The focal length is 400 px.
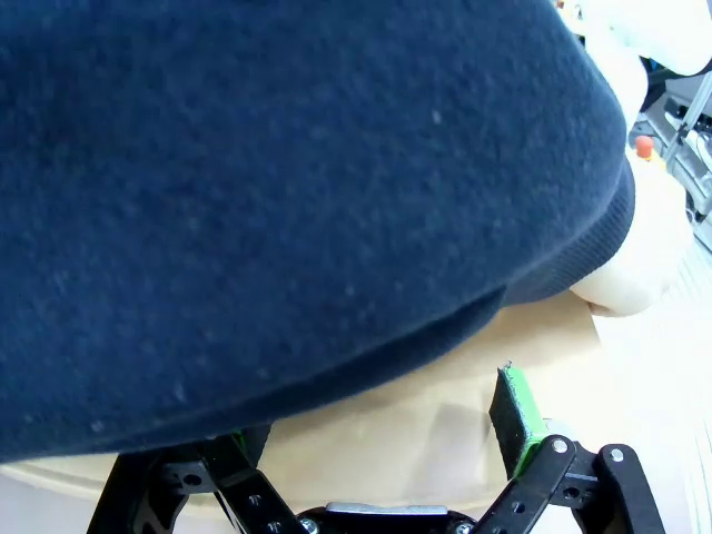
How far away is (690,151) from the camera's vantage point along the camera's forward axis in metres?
0.674

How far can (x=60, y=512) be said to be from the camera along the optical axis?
179 mm

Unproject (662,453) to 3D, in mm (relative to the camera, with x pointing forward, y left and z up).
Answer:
(348, -366, -216)

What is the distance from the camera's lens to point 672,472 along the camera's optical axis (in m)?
0.332

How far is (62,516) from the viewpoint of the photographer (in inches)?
6.97

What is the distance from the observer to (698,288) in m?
0.512

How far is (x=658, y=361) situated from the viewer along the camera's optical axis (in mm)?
430

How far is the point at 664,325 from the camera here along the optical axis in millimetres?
467

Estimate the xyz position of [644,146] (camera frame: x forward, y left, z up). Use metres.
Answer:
(0.601, -0.547, 0.240)

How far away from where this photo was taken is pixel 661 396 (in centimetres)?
39.8

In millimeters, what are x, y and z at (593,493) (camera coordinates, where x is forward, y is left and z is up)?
(86, -66, -61)

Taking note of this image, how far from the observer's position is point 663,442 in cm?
35.7
